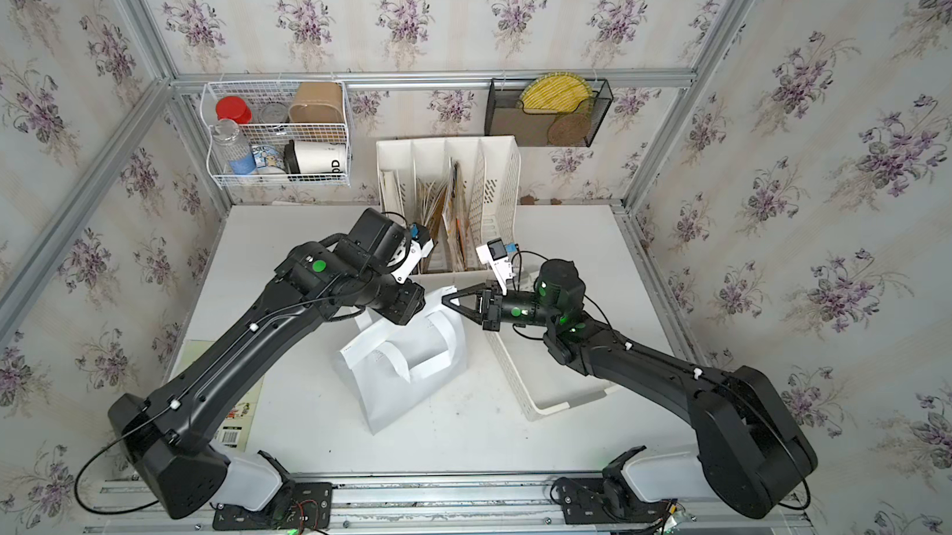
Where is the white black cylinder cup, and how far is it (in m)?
(299, 157), 0.936 m
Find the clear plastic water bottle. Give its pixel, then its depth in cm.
(237, 155), 92.4 cm
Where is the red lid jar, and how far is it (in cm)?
(235, 107), 93.3 cm
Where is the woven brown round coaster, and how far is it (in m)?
(566, 130), 0.990 m
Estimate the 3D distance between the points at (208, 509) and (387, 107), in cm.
90.7
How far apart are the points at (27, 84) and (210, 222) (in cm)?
58.3
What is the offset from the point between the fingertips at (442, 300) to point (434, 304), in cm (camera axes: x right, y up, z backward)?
-1.4, -0.6, 0.6
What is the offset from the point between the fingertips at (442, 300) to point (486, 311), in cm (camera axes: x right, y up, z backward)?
7.0, -1.4, 3.4
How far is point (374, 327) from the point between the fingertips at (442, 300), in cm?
13.1
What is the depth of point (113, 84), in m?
0.810
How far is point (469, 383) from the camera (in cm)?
89.4
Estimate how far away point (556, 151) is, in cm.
115.0
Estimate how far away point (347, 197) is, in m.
1.255
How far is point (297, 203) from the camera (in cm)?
125.4
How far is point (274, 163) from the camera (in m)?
0.945
